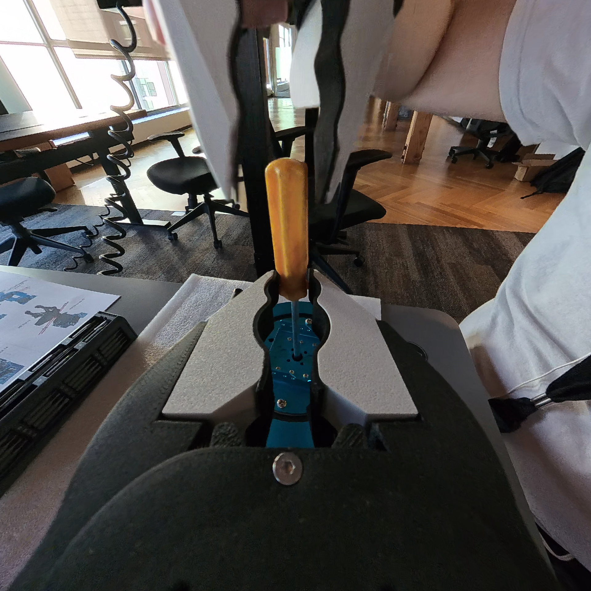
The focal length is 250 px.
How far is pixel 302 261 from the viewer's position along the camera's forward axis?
12.3 centimetres

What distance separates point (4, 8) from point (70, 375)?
4.690m

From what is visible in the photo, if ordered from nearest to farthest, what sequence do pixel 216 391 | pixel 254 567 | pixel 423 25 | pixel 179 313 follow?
pixel 254 567
pixel 216 391
pixel 423 25
pixel 179 313

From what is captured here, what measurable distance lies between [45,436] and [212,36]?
0.315 metres

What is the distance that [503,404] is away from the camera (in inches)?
9.64

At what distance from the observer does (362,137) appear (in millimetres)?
4181

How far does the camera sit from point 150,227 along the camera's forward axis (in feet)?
6.590

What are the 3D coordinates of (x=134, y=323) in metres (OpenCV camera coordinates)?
(-0.207, 0.036, 0.319)

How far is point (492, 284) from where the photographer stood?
142.5cm

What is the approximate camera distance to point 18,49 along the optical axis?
2688 millimetres

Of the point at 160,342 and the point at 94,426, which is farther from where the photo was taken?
the point at 160,342

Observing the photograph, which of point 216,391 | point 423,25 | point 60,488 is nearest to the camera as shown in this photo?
point 216,391

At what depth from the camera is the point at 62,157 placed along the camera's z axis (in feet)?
3.854

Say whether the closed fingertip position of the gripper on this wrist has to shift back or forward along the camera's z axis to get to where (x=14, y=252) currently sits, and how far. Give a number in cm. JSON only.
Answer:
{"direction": "forward", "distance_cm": 131.2}

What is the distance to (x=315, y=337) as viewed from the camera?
0.640 ft

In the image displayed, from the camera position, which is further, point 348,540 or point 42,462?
point 42,462

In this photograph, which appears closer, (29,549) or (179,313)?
(29,549)

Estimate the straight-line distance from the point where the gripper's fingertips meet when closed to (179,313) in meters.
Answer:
0.232

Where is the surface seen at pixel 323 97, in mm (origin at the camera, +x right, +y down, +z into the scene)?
(11, -78, 98)

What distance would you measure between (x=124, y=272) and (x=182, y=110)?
190.53 inches

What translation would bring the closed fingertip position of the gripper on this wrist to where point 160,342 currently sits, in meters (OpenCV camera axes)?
(-0.158, 0.069, 0.138)

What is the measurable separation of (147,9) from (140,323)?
1.008 ft

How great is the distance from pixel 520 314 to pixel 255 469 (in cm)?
33.3

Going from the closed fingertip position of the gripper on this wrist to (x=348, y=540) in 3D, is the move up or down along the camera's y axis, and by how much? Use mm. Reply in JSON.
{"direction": "down", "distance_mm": 55}

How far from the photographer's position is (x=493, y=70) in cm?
22.7

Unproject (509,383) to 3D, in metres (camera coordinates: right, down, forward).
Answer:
(0.221, 0.091, 0.256)

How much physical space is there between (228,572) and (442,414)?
0.055 m
